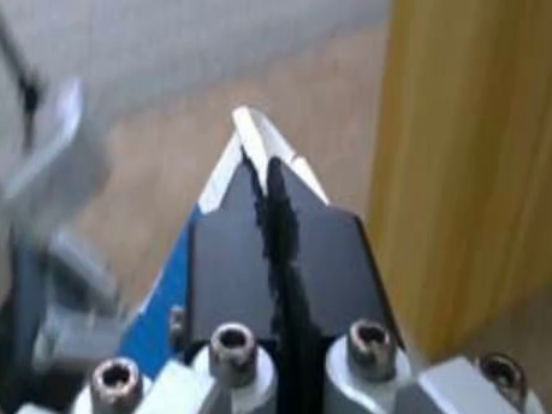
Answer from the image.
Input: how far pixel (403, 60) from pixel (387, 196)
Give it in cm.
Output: 10.4
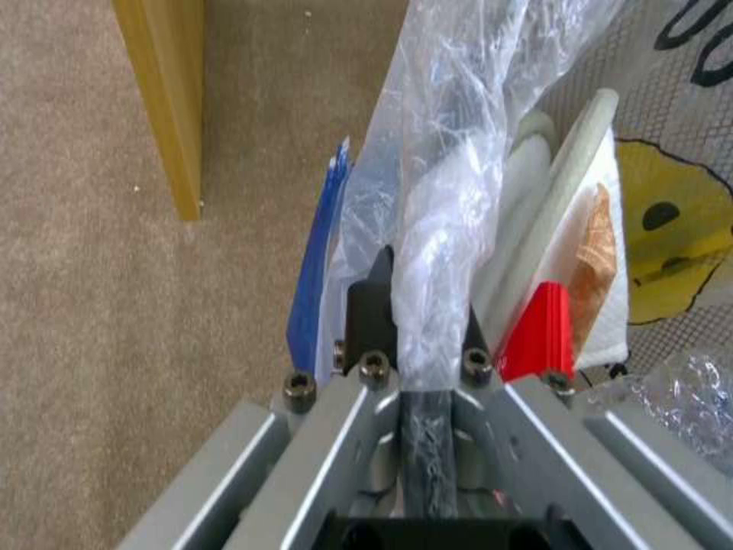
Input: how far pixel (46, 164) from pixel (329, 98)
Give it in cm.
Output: 41.0
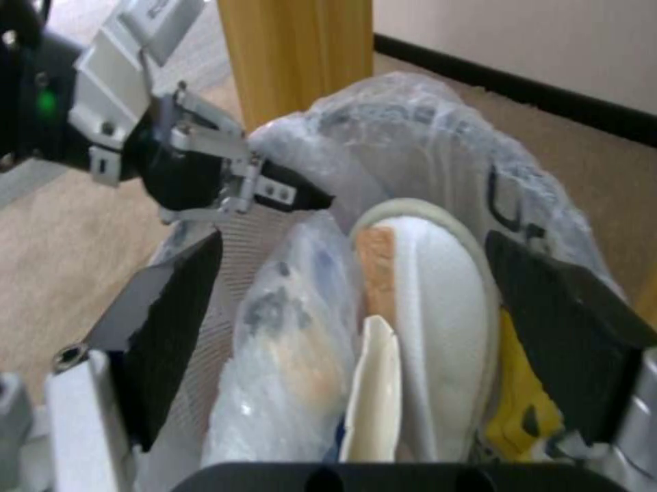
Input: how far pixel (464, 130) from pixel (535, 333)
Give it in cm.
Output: 9.3
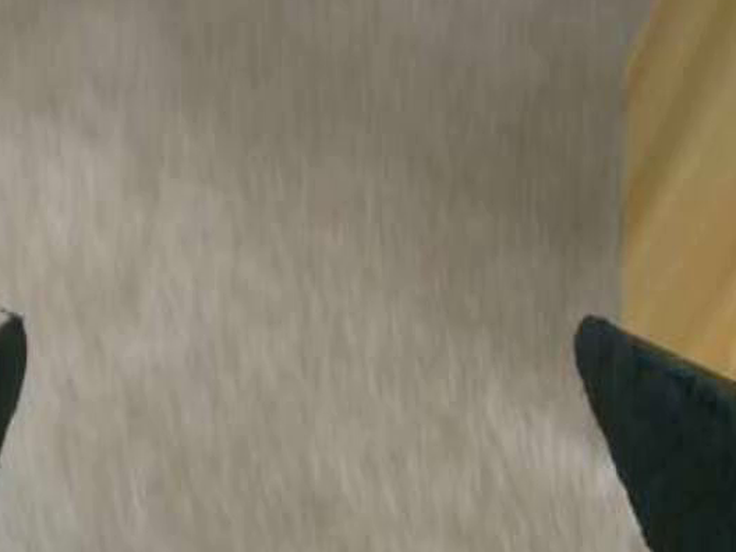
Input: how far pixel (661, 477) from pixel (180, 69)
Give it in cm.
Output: 45.3
